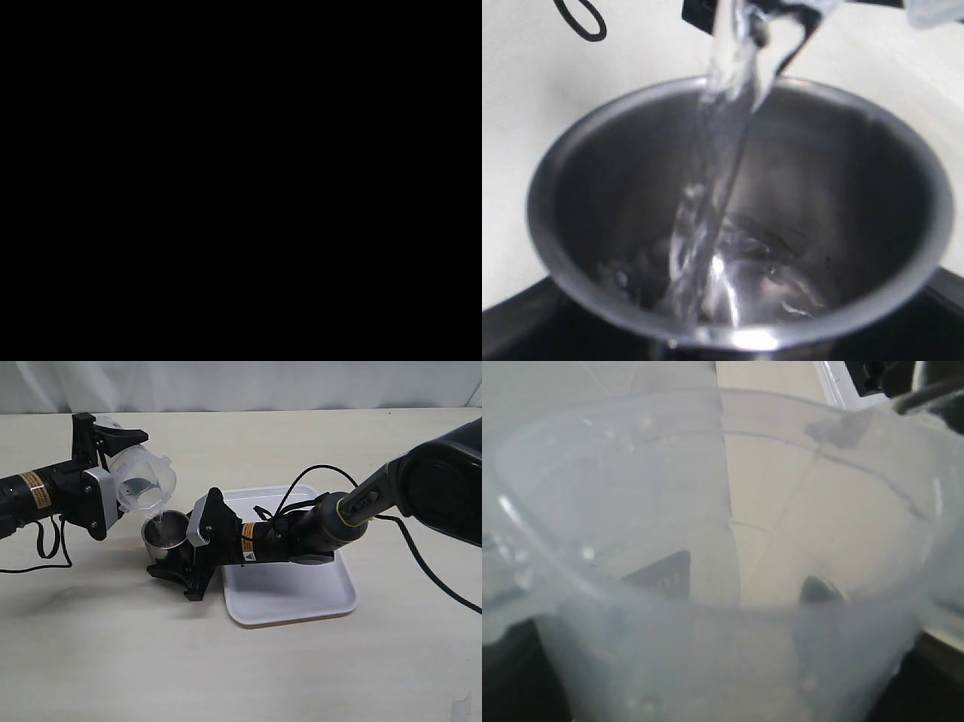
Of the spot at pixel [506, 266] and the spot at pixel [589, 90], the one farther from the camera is the spot at pixel [589, 90].
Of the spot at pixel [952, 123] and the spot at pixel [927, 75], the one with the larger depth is the spot at pixel [927, 75].
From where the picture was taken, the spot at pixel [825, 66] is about 28.6 centimeters away.
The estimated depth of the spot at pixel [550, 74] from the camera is 26.7 centimeters.
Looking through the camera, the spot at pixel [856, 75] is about 27.5 centimeters away.
